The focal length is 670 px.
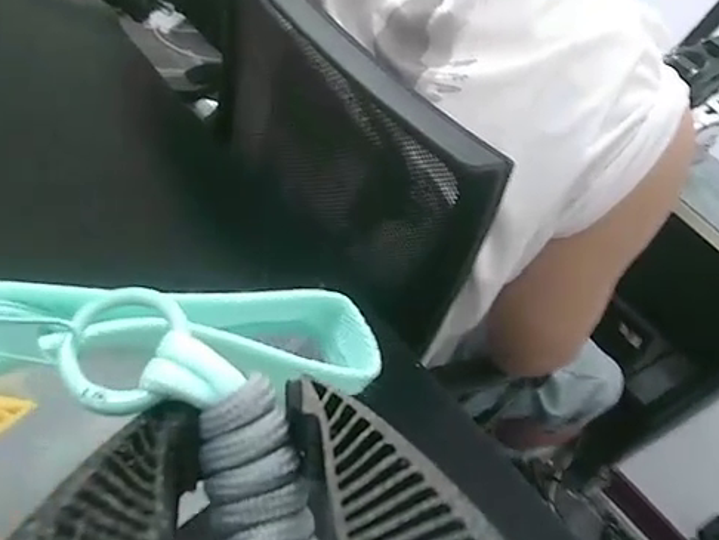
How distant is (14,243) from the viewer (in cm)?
39.1

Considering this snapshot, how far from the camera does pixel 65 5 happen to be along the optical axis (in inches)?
23.23

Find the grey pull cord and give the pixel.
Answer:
(256,493)

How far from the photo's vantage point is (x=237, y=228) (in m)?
0.498

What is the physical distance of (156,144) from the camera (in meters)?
0.515

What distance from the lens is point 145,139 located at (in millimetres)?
513

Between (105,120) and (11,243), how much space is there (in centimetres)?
15.1

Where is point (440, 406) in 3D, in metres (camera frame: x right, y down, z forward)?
(0.057, 0.096, 0.470)

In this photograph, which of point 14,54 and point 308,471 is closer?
point 308,471

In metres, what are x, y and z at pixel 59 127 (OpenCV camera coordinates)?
(-0.215, -0.102, 0.476)

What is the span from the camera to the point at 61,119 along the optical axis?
483 mm

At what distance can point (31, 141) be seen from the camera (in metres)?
0.455

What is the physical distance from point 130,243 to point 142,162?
88 millimetres

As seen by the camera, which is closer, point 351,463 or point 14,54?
point 351,463

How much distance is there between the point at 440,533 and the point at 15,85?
1.658 ft

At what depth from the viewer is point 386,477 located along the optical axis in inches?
3.93

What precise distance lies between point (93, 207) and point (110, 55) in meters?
0.192
